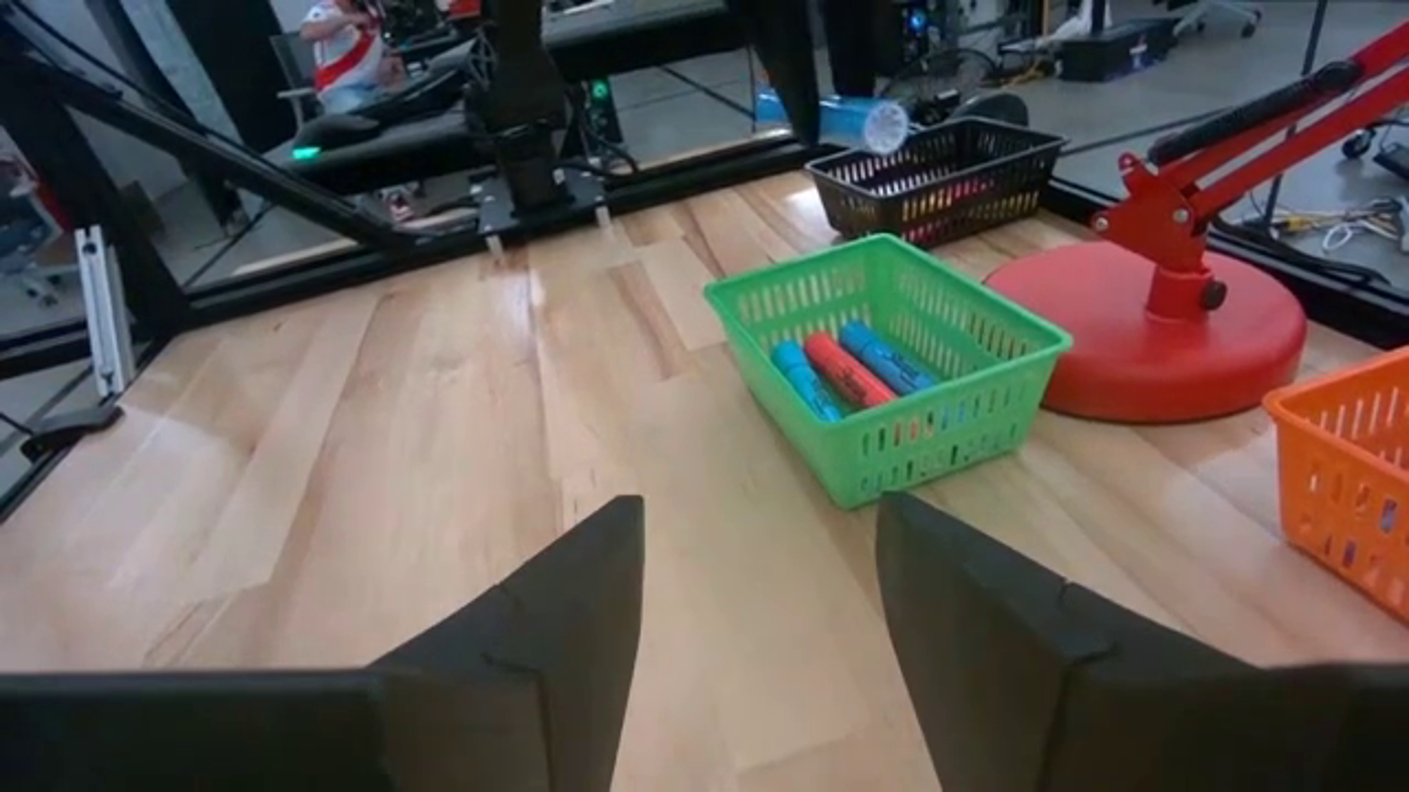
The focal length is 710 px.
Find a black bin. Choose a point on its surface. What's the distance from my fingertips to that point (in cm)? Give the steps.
Where the fingertips would meet: at (767, 523), depth ≈ 10.9 cm
Black bin: at (956, 185), depth ≈ 48.5 cm
Forward = object depth − fingertip depth = 48.5 − 10.9 = 37.6 cm
Right of the fingertips ≈ 16.7 cm
Down from the fingertips ≈ -16.6 cm
Straight-line distance = √(forward² + right² + down²) = √(37.6² + 16.7² + (-16.6)²) = 44.4 cm
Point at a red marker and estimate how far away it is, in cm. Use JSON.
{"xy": [848, 375], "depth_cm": 36.1}
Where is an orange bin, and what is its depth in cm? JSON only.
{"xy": [1337, 449], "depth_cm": 20.9}
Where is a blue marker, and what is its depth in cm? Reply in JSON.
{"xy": [897, 372], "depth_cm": 35.3}
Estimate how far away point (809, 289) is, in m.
0.40
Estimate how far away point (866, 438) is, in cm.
27.6
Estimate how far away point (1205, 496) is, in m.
0.28
